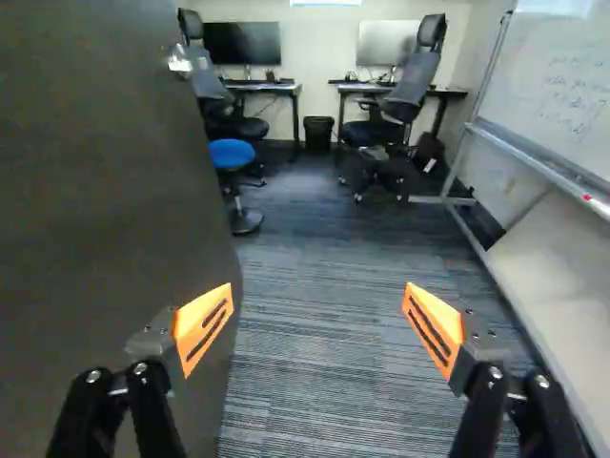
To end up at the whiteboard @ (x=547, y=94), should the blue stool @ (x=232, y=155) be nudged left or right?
right
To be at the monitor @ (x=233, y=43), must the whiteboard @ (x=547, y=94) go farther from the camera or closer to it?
farther
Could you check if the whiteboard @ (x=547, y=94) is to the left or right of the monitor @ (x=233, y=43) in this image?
right
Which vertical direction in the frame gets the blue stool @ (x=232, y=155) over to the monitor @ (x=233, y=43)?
up
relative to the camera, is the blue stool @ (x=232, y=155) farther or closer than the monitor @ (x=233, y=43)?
closer
